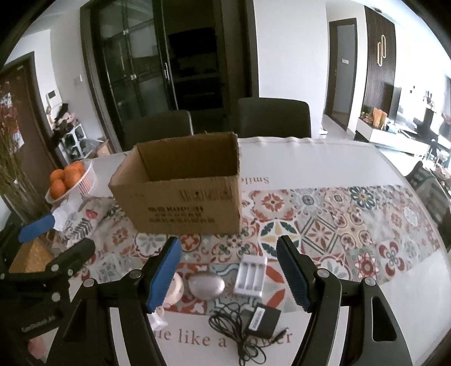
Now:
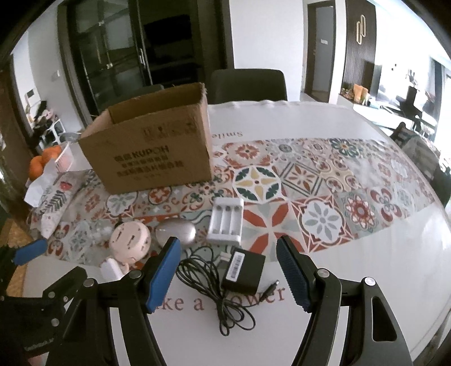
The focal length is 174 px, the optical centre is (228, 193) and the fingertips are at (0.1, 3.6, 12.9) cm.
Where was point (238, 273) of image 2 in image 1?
[258, 324]
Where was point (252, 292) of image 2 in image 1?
[267, 338]
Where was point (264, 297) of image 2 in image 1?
[275, 340]
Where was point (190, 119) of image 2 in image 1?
[227, 188]
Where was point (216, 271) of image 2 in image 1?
[240, 319]
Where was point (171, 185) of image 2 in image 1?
[201, 233]
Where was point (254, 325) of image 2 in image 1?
[265, 361]
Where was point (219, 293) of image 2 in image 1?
[241, 336]
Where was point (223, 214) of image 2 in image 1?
[248, 270]
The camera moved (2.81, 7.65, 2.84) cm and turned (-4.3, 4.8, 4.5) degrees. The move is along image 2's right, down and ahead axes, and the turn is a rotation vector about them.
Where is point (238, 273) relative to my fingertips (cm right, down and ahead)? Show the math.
In image 1: (258, 324)
Lens distortion: too large to triangulate
Depth by eye ≈ 17.8 cm
Right of the camera ≈ 1.1 cm
Down from the camera ≈ 8.8 cm
Offset = (right, down, depth) − fingertips = (1.1, 8.8, 17.8) − (0.1, 3.6, 12.9) = (1.0, 5.2, 4.9) cm
Is that point where the fingertips would close? no
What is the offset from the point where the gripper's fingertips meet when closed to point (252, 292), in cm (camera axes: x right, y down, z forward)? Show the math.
In image 1: (267, 338)
Lens distortion: too large to triangulate
Depth by eye ≈ 16.7 cm
Right of the camera ≈ 2.6 cm
Down from the camera ≈ 10.7 cm
Offset = (right, down, depth) − fingertips = (2.6, 10.7, 16.7) − (0.1, 3.6, 12.9) = (2.5, 7.1, 3.8) cm
Is that point where the fingertips would close? no
